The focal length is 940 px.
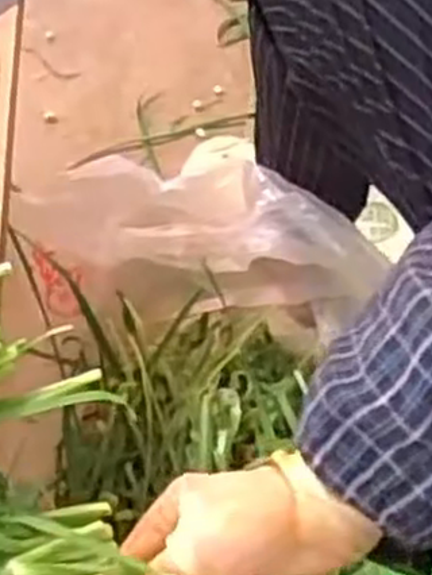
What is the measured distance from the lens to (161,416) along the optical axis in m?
0.727

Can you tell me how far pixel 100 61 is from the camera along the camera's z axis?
1087 millimetres

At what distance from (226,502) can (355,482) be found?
0.061 metres

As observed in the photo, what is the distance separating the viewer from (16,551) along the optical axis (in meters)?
0.436

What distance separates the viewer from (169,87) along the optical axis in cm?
106.6

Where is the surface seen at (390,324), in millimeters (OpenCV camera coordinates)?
(79, 17, 428)

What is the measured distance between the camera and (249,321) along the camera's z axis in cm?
84.6

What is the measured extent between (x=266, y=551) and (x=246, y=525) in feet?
0.050

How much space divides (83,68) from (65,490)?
0.557m

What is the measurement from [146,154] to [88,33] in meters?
0.182

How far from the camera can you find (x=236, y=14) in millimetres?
1104

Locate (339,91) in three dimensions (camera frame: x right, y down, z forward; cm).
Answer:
(7.1, -11.3, 54.0)

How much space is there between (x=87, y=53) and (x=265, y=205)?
530 mm

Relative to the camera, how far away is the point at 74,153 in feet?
3.340

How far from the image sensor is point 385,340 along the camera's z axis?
16.55 inches

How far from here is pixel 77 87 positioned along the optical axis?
1071mm

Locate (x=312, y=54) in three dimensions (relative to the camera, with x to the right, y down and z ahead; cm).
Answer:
(5.6, -13.6, 54.8)

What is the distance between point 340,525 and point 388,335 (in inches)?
3.45
